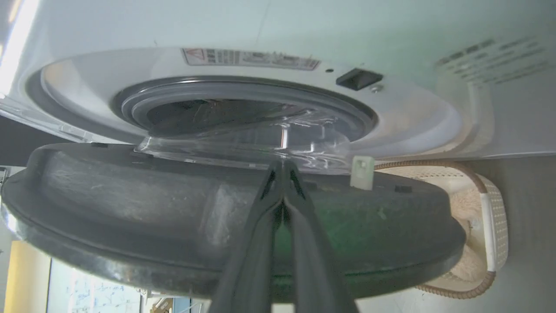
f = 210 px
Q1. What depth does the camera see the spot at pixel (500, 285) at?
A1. 38.5 centimetres.

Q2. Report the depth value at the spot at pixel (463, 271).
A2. 36.7 centimetres.

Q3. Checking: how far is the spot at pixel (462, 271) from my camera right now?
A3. 36.8 centimetres.

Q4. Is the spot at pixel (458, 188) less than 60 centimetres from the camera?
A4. Yes.

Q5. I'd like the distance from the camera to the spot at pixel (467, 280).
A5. 36.0 centimetres.

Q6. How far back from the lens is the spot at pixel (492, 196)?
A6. 32.5 centimetres.

